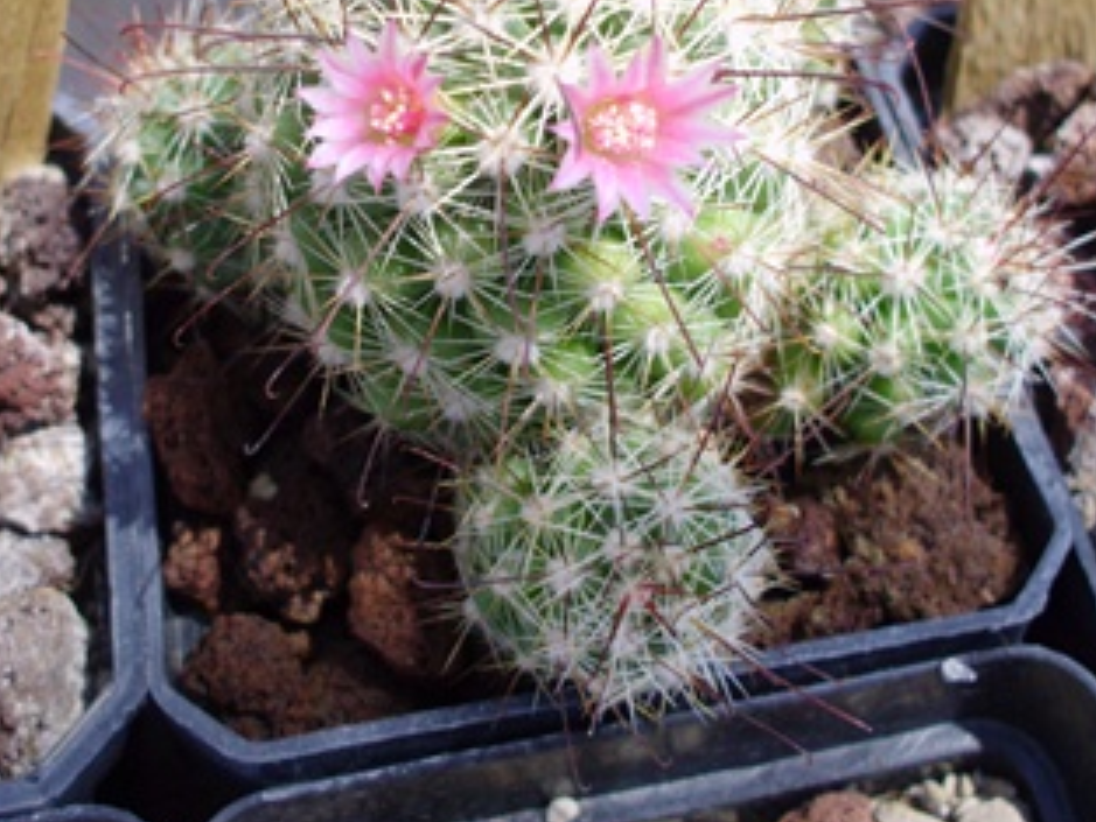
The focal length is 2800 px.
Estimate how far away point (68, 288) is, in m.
0.23
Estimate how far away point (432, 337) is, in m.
0.19
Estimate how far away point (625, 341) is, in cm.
19.1
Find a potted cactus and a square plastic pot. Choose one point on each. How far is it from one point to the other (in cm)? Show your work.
Potted cactus: at (579, 218), depth ≈ 18.5 cm
Square plastic pot: at (243, 767), depth ≈ 20.1 cm
Offset across the image ≈ 4.6 cm
Depth offset = 20.1 − 18.5 = 1.6 cm
Total distance = √(offset across the image² + depth offset²) = √(4.6² + 1.6²) = 4.9 cm
